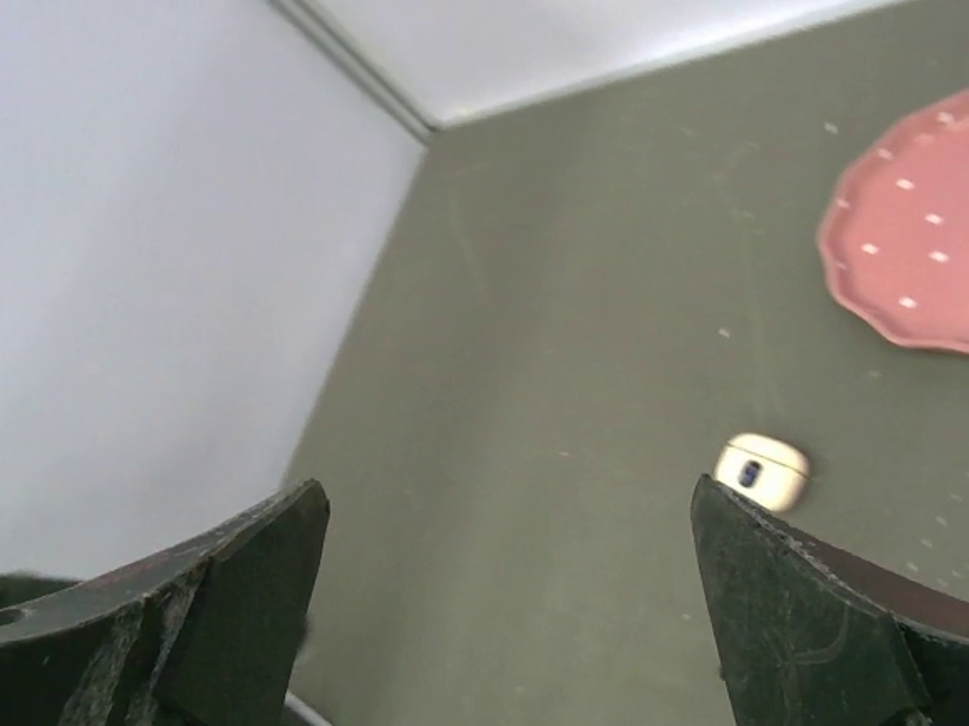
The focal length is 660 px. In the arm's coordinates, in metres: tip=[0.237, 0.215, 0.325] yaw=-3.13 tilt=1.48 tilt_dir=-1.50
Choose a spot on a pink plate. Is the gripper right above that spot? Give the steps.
Pink plate: at (938, 234)
Spot straight below the gripper: (851, 692)
Gap right in the image ≈ 0.129 m
Gap up in the image ≈ 0.258 m
Image right, in the arm's axes = (cos(yaw), sin(yaw)) = (cos(-3.13), sin(-3.13)) = (-1.000, -0.012)
Image up, in the arm's axes = (-sin(yaw), cos(yaw)) = (0.012, -1.000)
Move = gap right × image right + gap up × image up = 0.129 × (-1.000, -0.012) + 0.258 × (0.012, -1.000) = (-0.126, -0.260) m
New position = tip + move = (0.237, 0.215) + (-0.126, -0.260) = (0.111, -0.045) m
Length of the move = √((-0.126)² + (-0.260)²) = 0.289 m
Lined up (within 0.02 m)? 0.289 ≥ 0.02, so no
